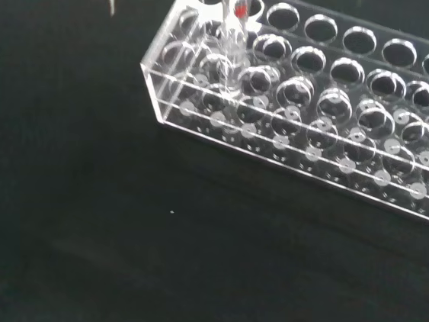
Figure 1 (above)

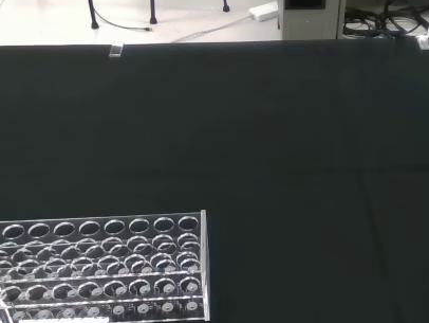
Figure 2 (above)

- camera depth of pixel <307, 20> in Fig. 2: 228 centimetres.
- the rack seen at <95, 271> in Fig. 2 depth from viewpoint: 67 centimetres.
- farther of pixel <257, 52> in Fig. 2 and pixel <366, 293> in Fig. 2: Pixel <257, 52> in Fig. 2.
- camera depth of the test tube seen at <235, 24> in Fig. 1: 26 centimetres.
